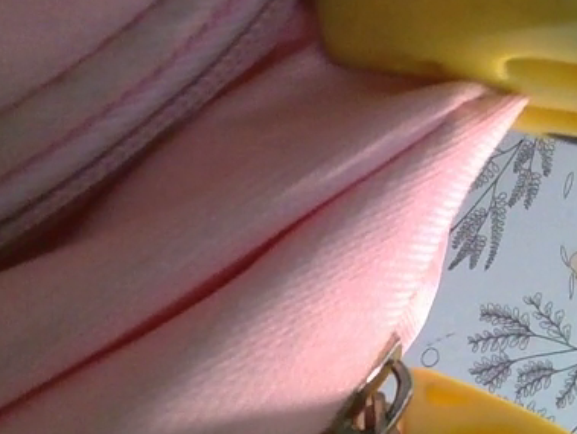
The pink cloth at x=183, y=273 and the spot at x=183, y=12: distance in cm? Number only.
2.6
I'd like to know the distance between the spot at x=411, y=37 and the spot at x=142, y=125. Use cm. Number only.
3.0
Depth estimate for the spot at x=142, y=125, please. Use cm. Number only.
6.5
Along the viewing direction, how far away is the pink cloth at x=183, y=273 in cm? Number only.
5.6
